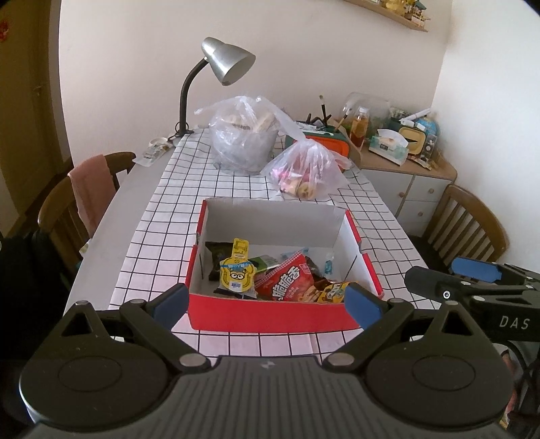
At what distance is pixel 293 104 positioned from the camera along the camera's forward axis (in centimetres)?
99.3

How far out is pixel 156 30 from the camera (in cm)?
68.6

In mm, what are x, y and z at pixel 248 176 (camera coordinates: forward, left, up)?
(734, 55, 142)

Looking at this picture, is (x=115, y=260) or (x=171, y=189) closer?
(x=115, y=260)

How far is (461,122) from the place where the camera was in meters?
0.875

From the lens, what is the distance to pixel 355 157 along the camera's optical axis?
866 mm

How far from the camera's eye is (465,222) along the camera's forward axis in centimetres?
89.9

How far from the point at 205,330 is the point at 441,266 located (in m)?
1.123

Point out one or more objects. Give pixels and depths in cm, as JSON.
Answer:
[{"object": "grey round container", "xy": [245, 138], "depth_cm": 67.1}, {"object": "yellow-brown packet", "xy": [332, 292], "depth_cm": 34.6}, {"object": "yellow cartoon-face snack packet", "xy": [236, 274], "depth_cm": 36.5}]

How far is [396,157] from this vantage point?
3.005 feet

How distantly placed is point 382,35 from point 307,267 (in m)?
1.098

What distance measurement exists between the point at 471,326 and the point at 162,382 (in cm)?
9.7

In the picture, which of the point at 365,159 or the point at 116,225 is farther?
the point at 365,159

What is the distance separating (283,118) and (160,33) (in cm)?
67.3

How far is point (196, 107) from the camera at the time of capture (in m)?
0.934

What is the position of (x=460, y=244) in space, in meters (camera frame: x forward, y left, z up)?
(0.921, -0.901, -0.093)

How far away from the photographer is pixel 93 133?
889mm

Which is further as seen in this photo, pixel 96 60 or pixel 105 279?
pixel 96 60
